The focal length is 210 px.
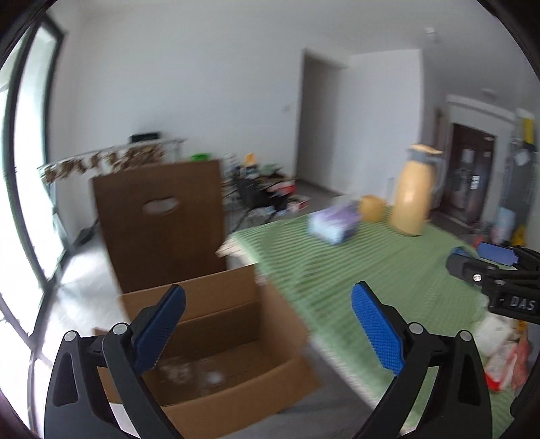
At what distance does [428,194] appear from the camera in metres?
0.522

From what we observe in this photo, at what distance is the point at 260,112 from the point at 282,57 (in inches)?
35.99

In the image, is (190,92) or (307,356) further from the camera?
(190,92)

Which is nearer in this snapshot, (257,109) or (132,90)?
(132,90)

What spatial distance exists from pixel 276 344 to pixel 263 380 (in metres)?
0.136

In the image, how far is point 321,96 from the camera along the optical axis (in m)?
3.307

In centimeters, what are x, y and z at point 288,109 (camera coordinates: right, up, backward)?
(28.9, 158.7, -249.6)

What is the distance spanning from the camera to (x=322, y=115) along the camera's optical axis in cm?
342.4

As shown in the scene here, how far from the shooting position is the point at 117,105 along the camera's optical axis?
1430 mm

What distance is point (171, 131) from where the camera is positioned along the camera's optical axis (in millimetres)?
1884

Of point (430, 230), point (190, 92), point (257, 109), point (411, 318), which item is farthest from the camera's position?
point (257, 109)

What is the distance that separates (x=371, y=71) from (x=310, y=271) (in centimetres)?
353.3

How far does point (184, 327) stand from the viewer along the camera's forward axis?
0.351 metres

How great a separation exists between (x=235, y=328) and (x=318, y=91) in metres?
4.194

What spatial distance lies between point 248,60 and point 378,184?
252.1 centimetres

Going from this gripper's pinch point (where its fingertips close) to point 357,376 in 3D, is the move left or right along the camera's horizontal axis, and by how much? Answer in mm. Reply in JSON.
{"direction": "right", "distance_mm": 122}

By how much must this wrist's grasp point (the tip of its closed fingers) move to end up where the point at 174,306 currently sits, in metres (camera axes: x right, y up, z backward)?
(-0.046, -0.005, 0.039)

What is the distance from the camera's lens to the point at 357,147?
2.984 m

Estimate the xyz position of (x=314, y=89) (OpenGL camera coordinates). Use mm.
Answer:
(923, 2698, -3372)

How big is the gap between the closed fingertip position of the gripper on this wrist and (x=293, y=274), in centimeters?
27.9

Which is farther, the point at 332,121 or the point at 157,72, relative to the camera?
the point at 332,121

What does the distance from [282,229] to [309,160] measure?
3780 millimetres

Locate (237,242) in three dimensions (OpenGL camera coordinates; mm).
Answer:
(-74, -38, -513)

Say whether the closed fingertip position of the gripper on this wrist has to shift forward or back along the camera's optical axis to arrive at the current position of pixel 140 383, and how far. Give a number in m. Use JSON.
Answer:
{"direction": "back", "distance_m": 0.090}

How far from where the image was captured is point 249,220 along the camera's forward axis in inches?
82.74

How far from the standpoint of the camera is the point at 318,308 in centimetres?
32.0

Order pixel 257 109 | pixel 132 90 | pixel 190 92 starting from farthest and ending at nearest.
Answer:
pixel 257 109 → pixel 190 92 → pixel 132 90
